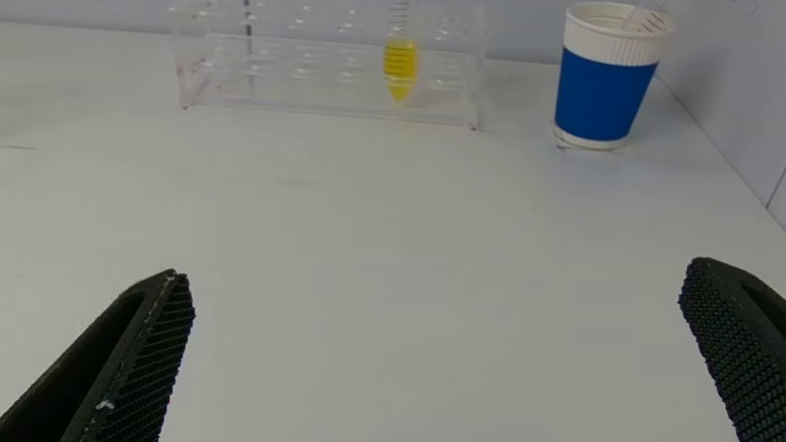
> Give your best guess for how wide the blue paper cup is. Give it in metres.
0.063
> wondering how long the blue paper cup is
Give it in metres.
0.110
